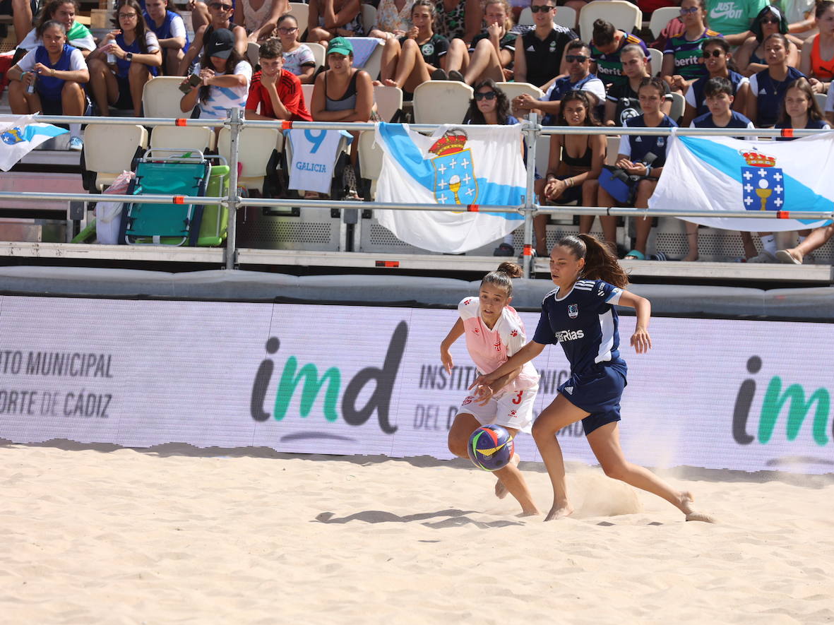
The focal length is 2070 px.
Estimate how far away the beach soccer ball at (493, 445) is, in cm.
1175.8
